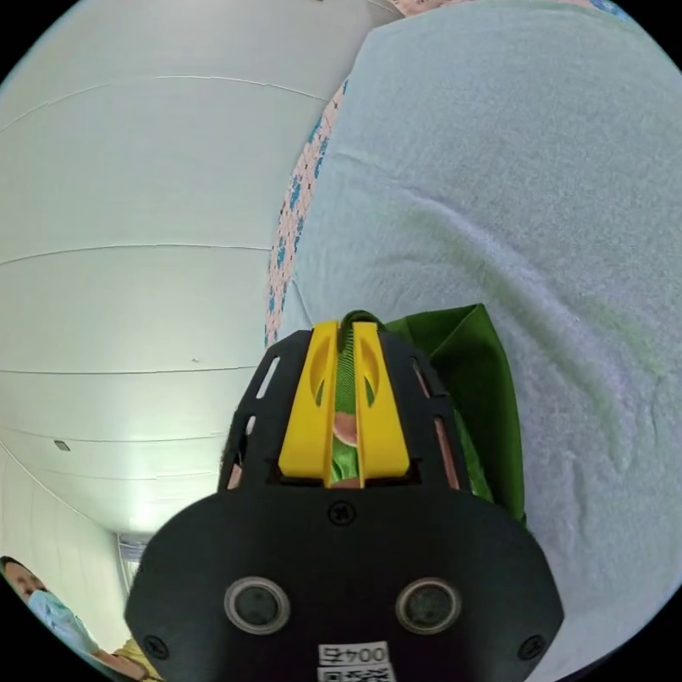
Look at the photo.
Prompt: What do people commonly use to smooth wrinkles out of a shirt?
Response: A clothes iron

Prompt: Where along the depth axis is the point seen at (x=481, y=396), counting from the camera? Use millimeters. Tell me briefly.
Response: Depth: 162 mm.

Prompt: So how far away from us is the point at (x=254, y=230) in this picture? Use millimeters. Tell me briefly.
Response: 802 mm or so.

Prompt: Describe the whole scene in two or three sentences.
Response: A black gripper with two yellow fingers is positioned by some green fabric, over a surface covered with a pale blue cloth. A strip of pink and blue patterned fabric shows along the cloth's edge, and pale panels fill the left side. A person wearing a light blue face mask is partly visible in the lower left corner.

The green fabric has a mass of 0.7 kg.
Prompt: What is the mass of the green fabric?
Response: The green fabric has a mass of 0.7 kg.

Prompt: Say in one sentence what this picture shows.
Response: It is a fisheye view of a black and yellow gripper at a piece of green fabric on a light blue cloth.

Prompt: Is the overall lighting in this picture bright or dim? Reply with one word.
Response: Bright

